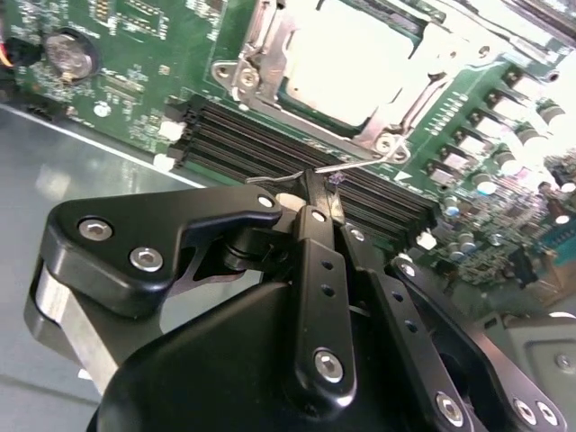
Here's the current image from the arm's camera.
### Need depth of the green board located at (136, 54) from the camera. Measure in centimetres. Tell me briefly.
It's roughly 16.0 cm from the lens.

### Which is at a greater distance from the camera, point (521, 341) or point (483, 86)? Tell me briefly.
point (521, 341)

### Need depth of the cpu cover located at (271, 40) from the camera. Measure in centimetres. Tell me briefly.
It's about 14.3 cm away.

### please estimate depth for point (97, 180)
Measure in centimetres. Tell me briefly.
Close to 17.6 cm.

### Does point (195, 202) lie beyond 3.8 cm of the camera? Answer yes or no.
yes

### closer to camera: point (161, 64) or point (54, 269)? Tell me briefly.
Should be point (54, 269).

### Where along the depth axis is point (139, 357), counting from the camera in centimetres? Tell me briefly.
I'd estimate 5.8 cm.

